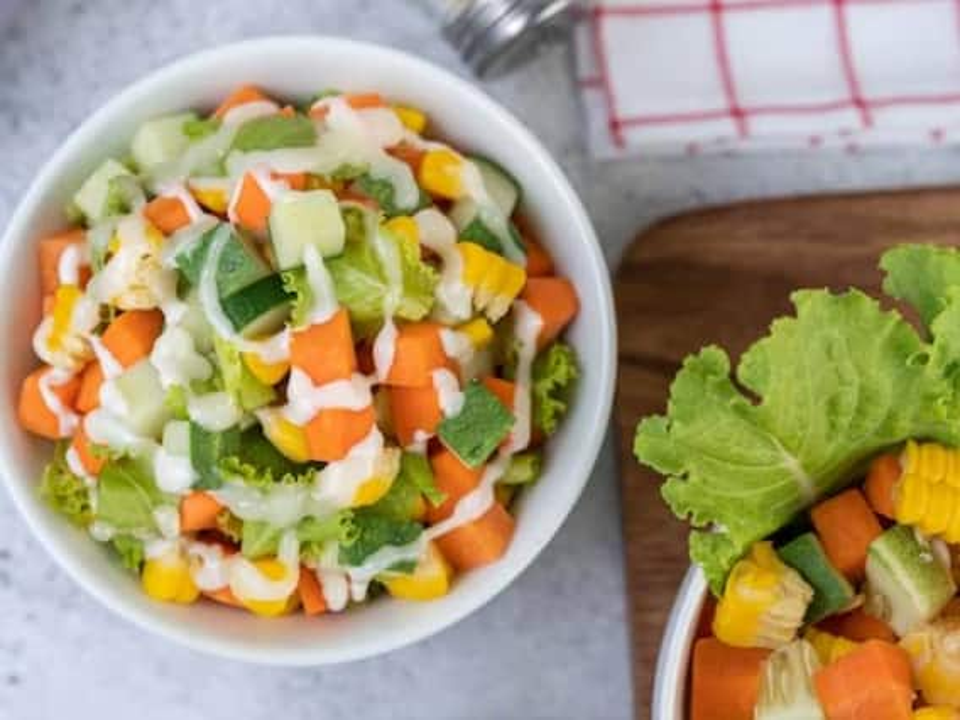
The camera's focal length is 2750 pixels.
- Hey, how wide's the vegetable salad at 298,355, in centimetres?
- About 13.0 centimetres across.
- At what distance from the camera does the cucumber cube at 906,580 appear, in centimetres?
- I'd estimate 63.3 centimetres.
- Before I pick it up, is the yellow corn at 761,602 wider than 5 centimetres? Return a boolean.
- False
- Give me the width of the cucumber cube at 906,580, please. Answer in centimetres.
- 2.3 centimetres wide.
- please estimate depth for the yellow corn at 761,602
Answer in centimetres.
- Roughly 62.6 centimetres.
